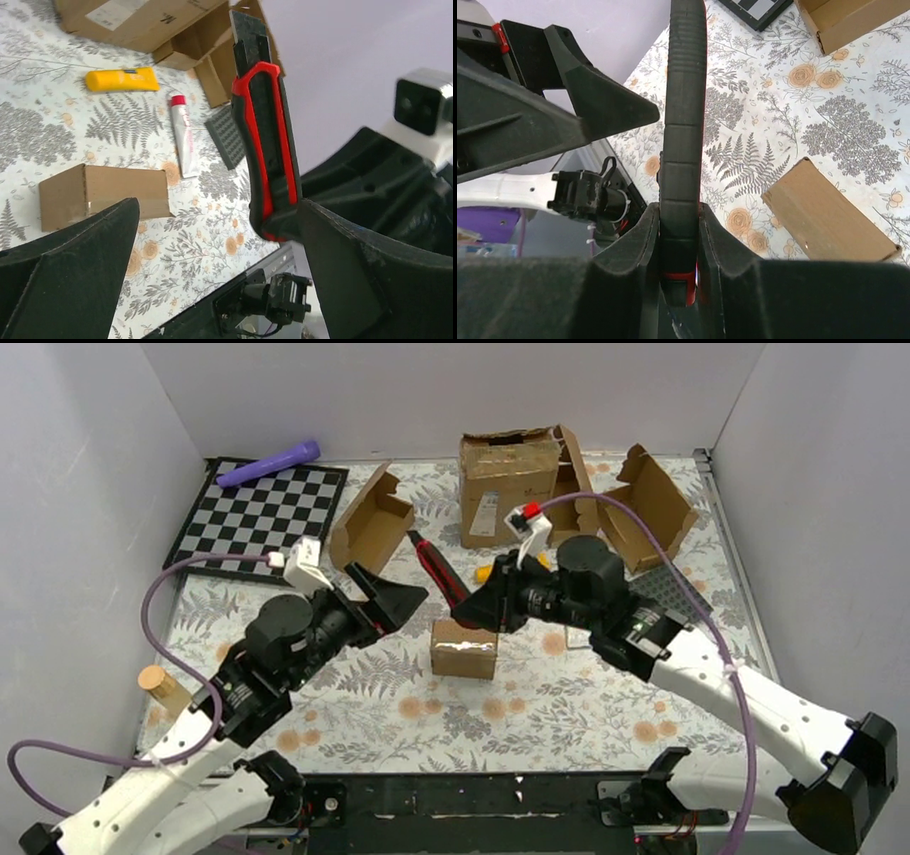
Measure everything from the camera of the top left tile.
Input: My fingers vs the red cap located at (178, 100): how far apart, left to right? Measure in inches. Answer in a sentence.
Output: Measured left/right from the fingertips, the red cap located at (178, 100) sits 3.2 inches to the left.
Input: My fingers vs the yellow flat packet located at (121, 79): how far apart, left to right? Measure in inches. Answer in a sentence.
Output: Measured left/right from the fingertips, the yellow flat packet located at (121, 79) sits 6.1 inches to the left.
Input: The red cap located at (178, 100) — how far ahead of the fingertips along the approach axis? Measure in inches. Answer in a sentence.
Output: For the fingertips to be even with the red cap located at (178, 100), the arm must advance 14.4 inches.
